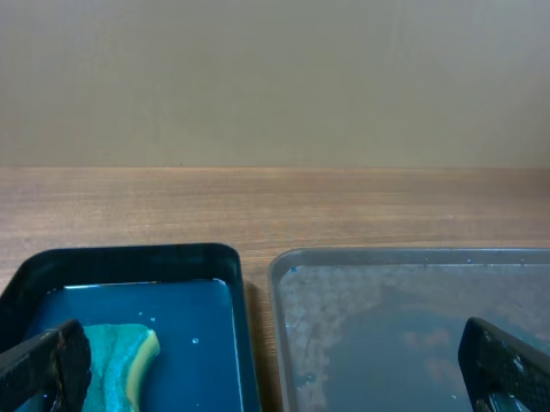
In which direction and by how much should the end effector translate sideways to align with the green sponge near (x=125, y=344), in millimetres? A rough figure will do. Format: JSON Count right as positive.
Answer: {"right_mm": -104}
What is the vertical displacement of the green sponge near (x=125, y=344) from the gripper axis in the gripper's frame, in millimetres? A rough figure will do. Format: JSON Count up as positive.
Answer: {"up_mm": -128}
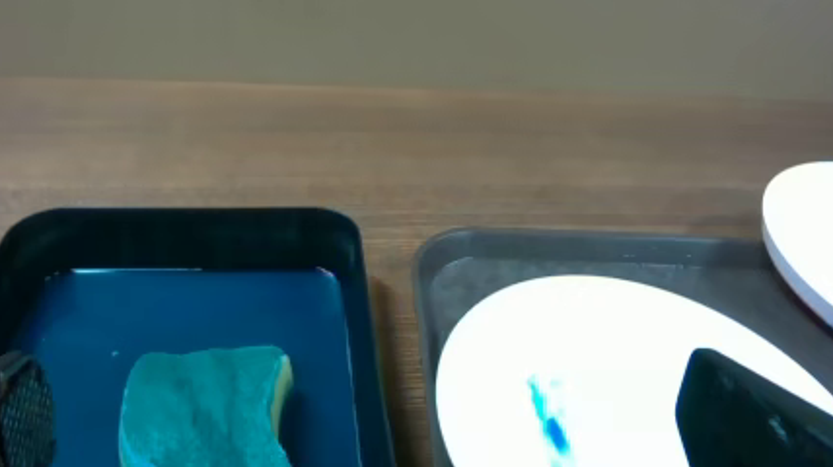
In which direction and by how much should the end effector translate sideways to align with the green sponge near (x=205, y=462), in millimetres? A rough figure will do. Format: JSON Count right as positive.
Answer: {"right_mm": -58}
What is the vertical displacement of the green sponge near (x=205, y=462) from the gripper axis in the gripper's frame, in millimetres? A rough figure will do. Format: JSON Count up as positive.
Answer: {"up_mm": -128}
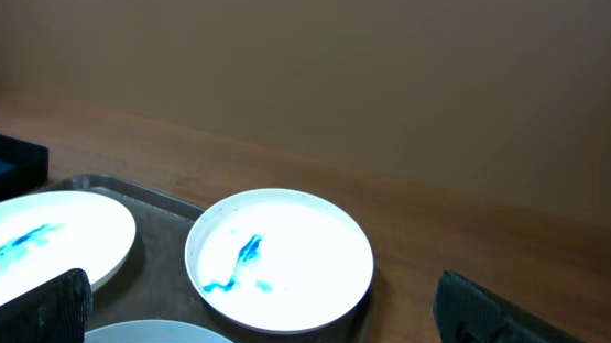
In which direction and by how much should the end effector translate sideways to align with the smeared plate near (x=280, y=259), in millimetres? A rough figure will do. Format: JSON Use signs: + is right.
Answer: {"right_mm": 16}
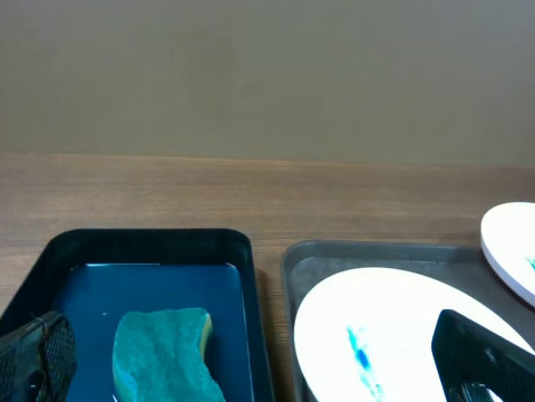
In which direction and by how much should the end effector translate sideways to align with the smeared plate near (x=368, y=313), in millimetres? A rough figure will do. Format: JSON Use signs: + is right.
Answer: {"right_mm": 103}
